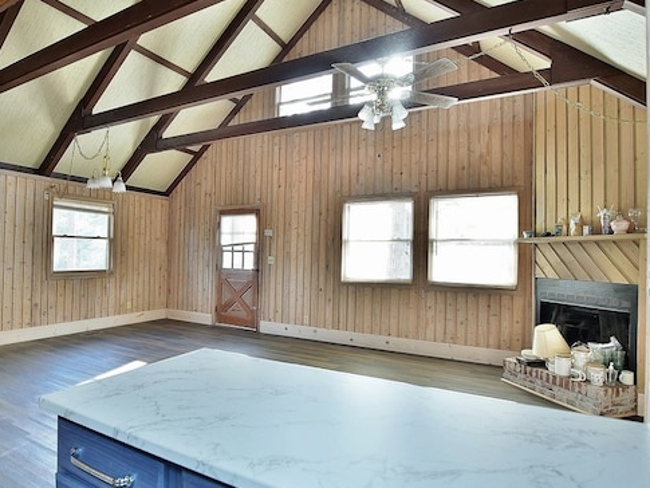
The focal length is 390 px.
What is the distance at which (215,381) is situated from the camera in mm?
1250

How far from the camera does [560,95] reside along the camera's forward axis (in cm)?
483

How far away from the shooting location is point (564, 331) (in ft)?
15.5

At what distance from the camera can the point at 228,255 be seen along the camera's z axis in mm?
7340

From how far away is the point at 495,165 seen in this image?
5399 millimetres

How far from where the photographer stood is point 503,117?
17.6ft

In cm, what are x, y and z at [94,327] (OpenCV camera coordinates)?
(-406, 147, 645)

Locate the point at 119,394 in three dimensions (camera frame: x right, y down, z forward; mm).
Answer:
(-605, 443, 1089)

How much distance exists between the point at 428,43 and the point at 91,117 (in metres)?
4.54

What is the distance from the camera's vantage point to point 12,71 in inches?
148

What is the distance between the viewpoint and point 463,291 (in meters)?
5.53

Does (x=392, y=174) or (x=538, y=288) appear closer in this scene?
(x=538, y=288)

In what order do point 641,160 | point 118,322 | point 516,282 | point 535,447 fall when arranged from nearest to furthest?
point 535,447
point 641,160
point 516,282
point 118,322

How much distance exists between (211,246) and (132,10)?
490 centimetres

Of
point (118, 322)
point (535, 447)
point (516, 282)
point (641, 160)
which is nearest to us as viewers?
point (535, 447)

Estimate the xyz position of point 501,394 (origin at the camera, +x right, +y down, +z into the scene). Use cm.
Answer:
(177, 154, 419)

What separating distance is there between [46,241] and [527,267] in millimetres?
6984

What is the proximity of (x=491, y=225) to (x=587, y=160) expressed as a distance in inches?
49.7

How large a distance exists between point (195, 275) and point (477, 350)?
5183mm

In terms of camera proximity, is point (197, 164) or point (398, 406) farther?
point (197, 164)

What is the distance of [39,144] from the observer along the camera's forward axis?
535 cm

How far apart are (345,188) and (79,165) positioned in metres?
4.45

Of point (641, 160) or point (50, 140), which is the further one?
point (50, 140)
